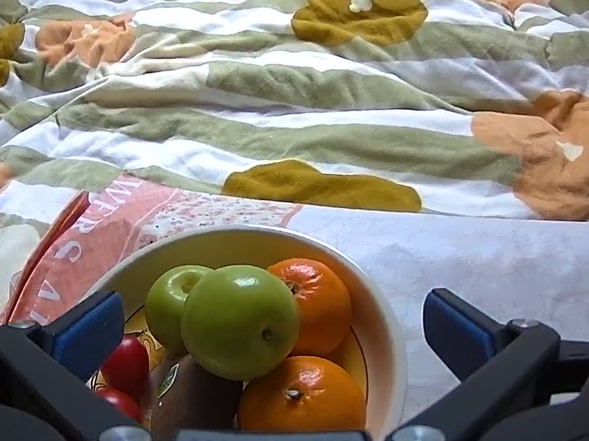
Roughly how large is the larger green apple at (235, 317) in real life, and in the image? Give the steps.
True span ~ 5.2 cm
Edges: (199, 281), (280, 362)
Span in the image = sqrt((280 - 199)**2 + (362 - 281)**2) = 115 px
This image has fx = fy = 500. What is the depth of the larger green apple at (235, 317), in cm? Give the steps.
Depth = focal length * true span / span in the image = 500 * 5.2 / 115 = 22.6 cm
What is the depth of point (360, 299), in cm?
27.1
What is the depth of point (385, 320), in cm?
25.3
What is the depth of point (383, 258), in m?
0.32
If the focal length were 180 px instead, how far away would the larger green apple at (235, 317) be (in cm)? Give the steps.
Depth = focal length * true span / span in the image = 180 * 5.2 / 115 = 8.1 cm
